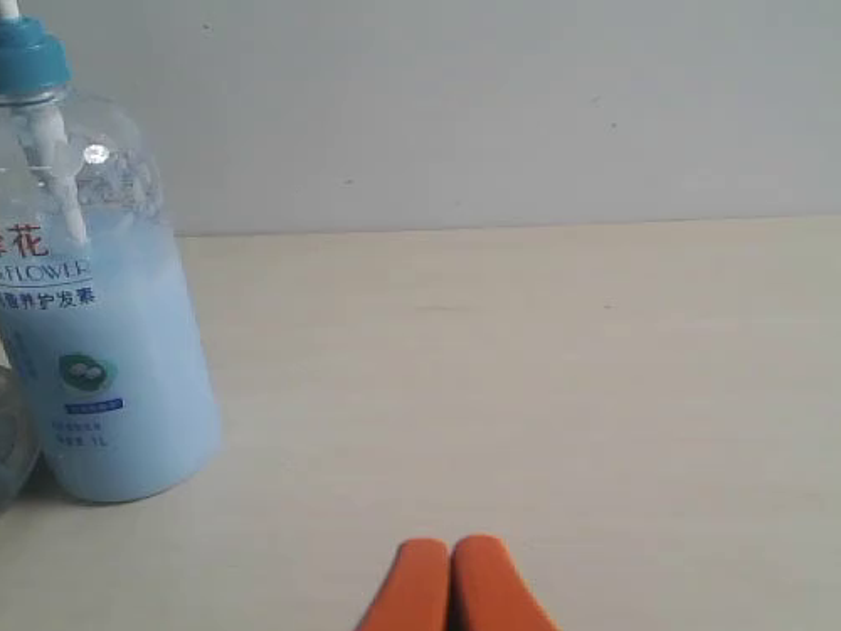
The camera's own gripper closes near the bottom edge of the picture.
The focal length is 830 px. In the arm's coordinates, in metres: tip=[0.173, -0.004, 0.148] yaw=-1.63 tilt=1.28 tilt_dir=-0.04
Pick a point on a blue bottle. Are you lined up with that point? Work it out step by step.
Blue bottle: at (98, 360)
Where the gripper would land if lowered vertically: below the image
Gap right in the image: about -0.156 m
Gap up in the image: about 0.223 m
Image right, in the arm's axes = (cos(yaw), sin(yaw)) = (cos(-1.63), sin(-1.63)) = (-0.059, -0.998)
Image up, in the arm's axes = (-sin(yaw), cos(yaw)) = (0.998, -0.059)
Move = gap right * image right + gap up * image up = -0.156 * (-0.059, -0.998) + 0.223 * (0.998, -0.059) = (0.232, 0.143) m
Target = tip + move = (0.173, -0.004) + (0.232, 0.143) = (0.405, 0.139) m
Distance to move = sqrt(0.232^2 + 0.143^2) = 0.273 m
Lined up (within 0.02 m)? 0.273 >= 0.02, so no
